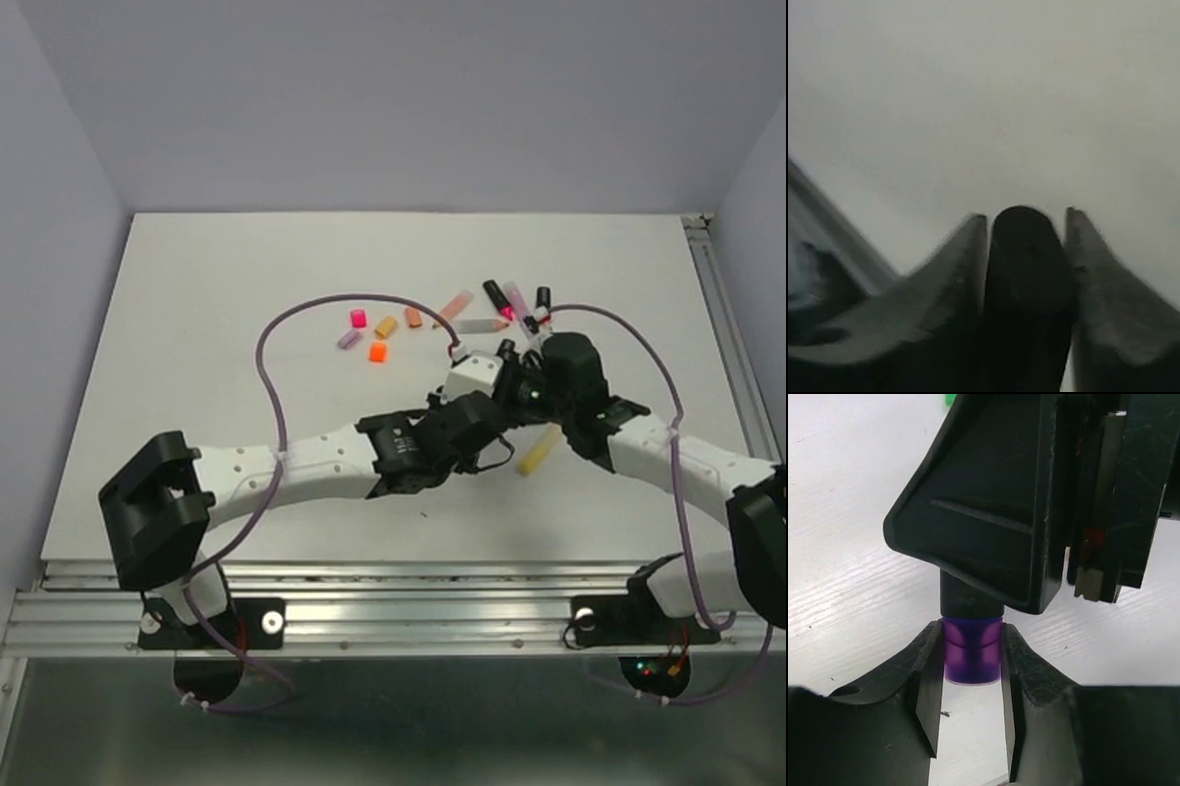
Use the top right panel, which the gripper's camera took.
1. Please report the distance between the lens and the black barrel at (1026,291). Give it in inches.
4.2 in.
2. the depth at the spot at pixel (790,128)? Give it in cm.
69.0 cm.
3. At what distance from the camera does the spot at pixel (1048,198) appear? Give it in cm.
32.0 cm.
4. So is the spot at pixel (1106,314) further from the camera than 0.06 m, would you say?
Yes.
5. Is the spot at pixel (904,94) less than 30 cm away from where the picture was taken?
No.
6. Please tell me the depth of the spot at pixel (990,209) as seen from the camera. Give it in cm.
37.1 cm.
